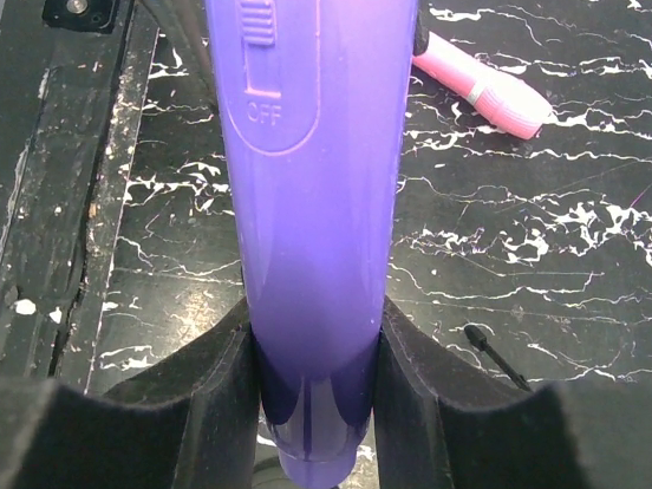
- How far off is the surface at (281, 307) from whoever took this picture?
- 94 millimeters.
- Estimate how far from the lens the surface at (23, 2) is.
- 466 millimeters.
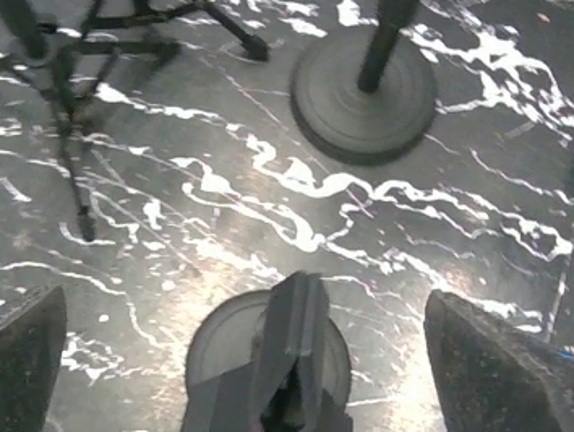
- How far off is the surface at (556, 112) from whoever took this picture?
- 491 millimeters.
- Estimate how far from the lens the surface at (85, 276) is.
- 434 millimeters.
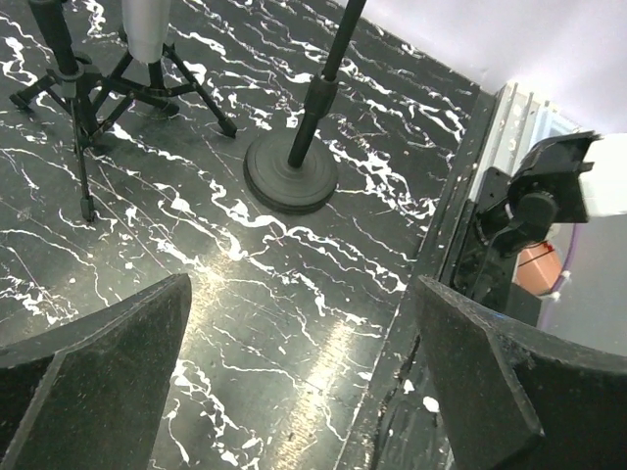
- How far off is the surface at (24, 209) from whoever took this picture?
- 359 millimeters.
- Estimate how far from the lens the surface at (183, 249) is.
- 382 millimeters.
